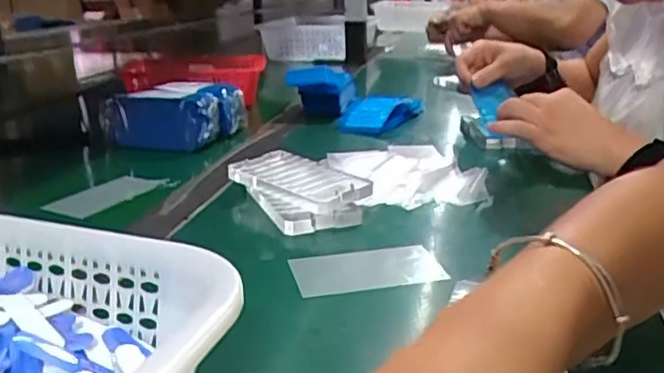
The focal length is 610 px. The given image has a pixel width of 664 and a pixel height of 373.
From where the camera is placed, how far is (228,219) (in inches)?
21.06

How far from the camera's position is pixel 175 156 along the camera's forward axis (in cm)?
72.6

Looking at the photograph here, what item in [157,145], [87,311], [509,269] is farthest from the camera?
[157,145]

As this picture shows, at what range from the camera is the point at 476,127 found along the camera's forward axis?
0.803 metres

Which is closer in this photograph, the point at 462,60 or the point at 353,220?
the point at 353,220

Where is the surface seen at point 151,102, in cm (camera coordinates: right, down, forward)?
(-21.4, -10.0, 72.2)

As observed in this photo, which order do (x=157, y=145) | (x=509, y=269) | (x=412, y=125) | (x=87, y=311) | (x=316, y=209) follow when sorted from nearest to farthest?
(x=509, y=269)
(x=87, y=311)
(x=316, y=209)
(x=157, y=145)
(x=412, y=125)

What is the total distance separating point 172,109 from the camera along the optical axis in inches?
28.21

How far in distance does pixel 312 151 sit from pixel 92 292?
1.658ft

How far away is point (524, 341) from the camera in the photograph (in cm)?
20.1

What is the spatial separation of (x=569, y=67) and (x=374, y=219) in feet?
1.807

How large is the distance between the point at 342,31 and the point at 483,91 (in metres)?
0.632

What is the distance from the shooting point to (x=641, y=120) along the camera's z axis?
621 mm

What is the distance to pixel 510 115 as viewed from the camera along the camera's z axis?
629 millimetres

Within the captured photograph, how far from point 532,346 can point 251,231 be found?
0.332 m

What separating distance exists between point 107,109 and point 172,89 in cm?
8.1

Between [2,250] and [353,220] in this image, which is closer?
[2,250]

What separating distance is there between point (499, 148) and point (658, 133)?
0.536 feet

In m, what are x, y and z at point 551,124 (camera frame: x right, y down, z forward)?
(0.222, -0.063, 0.618)

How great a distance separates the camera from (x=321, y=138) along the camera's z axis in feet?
2.551

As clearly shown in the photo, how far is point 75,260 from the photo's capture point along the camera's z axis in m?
0.285

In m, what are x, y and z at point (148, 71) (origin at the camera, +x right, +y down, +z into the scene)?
(-0.267, -0.167, 0.886)

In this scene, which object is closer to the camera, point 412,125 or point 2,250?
point 2,250
